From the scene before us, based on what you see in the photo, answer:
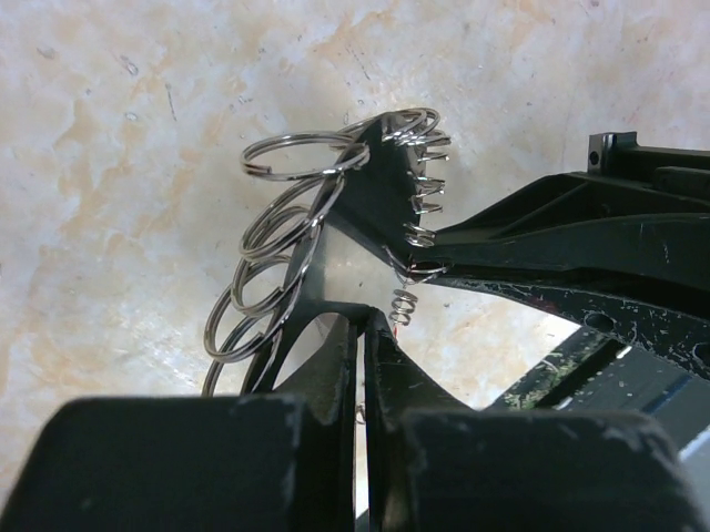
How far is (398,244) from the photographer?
6.52 inches

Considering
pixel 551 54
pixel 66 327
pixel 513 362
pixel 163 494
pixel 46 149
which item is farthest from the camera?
pixel 513 362

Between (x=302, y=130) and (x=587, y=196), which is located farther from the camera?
(x=302, y=130)

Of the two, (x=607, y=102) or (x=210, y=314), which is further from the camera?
(x=607, y=102)

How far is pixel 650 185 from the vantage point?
15.6 cm

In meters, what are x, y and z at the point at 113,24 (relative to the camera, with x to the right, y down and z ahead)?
(-0.125, -0.123, 0.217)

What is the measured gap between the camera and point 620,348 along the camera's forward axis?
0.333m

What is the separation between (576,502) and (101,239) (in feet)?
0.866

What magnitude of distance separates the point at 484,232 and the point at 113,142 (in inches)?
7.73

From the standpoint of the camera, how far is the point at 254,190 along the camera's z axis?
0.818 feet

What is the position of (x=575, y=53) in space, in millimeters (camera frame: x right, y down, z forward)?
(135, -135, 271)

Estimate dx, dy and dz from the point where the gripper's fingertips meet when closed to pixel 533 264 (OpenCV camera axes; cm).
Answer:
(6.3, -2.0, 1.2)

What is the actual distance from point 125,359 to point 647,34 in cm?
38.5

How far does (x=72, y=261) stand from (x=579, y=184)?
0.851 ft

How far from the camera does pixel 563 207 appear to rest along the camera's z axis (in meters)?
0.175

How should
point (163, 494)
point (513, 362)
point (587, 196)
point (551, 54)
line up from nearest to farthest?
point (163, 494) → point (587, 196) → point (551, 54) → point (513, 362)

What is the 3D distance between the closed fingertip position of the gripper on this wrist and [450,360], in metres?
0.171

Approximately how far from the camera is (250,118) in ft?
0.788

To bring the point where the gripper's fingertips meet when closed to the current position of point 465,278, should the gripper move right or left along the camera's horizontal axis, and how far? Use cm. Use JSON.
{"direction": "right", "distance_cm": 4.2}

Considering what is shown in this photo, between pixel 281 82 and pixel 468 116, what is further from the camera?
pixel 468 116

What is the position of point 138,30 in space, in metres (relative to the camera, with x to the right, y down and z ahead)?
(-0.114, -0.121, 0.220)

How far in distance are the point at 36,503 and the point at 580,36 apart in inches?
13.00

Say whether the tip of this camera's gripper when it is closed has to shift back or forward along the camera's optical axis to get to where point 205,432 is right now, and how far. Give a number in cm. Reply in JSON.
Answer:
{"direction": "back", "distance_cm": 11.7}

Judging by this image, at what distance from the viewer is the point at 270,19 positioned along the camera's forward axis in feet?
0.759

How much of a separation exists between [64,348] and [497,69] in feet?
0.999

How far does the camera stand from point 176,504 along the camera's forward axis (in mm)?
29

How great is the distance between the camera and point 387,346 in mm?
109
